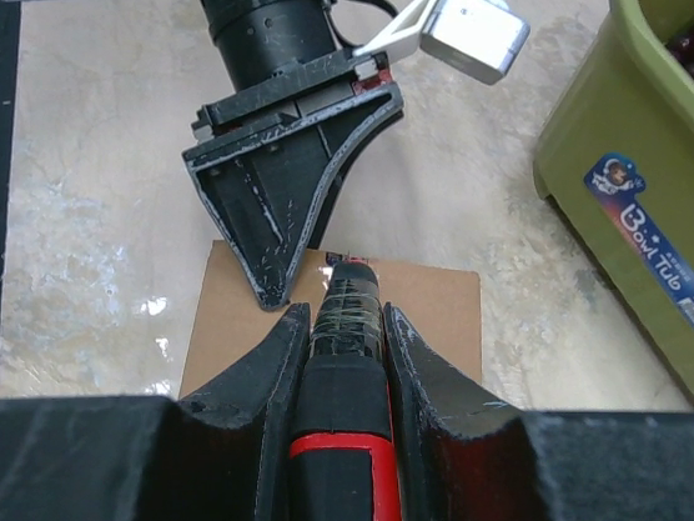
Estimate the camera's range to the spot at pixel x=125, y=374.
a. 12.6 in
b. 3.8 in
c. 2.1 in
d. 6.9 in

a

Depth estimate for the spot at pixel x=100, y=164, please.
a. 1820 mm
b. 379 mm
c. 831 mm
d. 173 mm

b

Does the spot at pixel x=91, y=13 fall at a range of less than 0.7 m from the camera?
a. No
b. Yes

b

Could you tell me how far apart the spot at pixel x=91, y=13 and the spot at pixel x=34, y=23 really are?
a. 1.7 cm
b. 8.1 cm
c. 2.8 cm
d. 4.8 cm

d

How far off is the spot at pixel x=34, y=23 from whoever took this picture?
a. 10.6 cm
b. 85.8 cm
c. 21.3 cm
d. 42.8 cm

d

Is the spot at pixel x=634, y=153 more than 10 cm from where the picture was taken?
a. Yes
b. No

a

